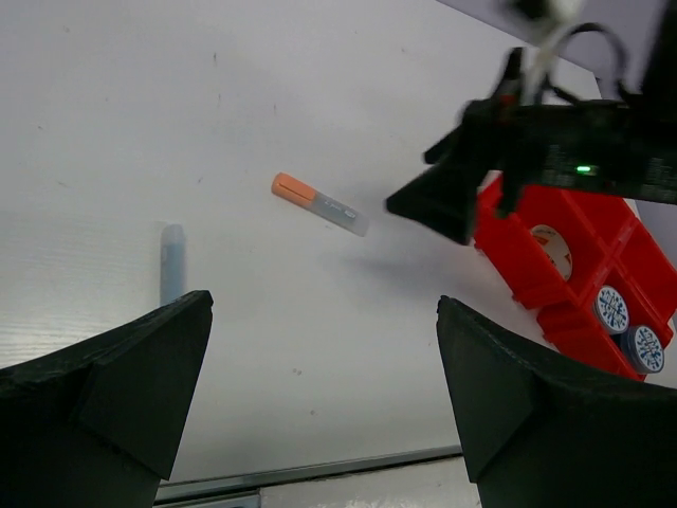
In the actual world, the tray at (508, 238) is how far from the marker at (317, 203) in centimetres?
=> Best guess: 24 centimeters.
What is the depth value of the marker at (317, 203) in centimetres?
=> It's about 46 centimeters away.
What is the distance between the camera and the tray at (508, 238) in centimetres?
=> It's roughly 52 centimeters from the lens.
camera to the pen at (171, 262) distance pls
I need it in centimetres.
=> 37 centimeters from the camera.
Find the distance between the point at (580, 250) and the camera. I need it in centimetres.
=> The point at (580, 250) sits about 57 centimeters away.
